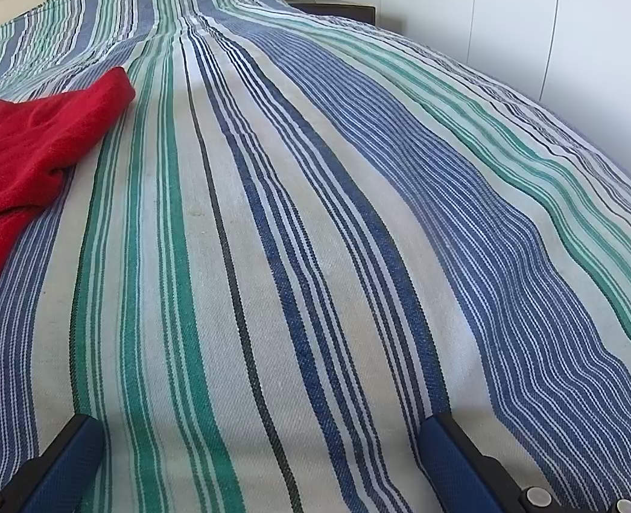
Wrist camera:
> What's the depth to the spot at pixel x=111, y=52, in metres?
0.493 metres
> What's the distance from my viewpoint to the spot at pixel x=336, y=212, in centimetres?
14.1 centimetres
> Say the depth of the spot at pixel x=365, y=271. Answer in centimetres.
11.9 centimetres
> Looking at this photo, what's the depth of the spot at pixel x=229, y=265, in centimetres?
12.0 centimetres
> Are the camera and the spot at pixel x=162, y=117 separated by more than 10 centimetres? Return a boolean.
True
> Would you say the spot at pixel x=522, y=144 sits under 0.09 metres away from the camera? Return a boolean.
False
